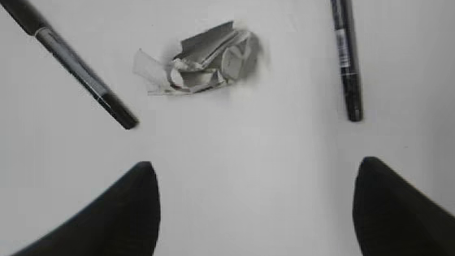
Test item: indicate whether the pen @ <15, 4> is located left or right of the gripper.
left
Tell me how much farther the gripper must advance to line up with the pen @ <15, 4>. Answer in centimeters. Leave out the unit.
17.9
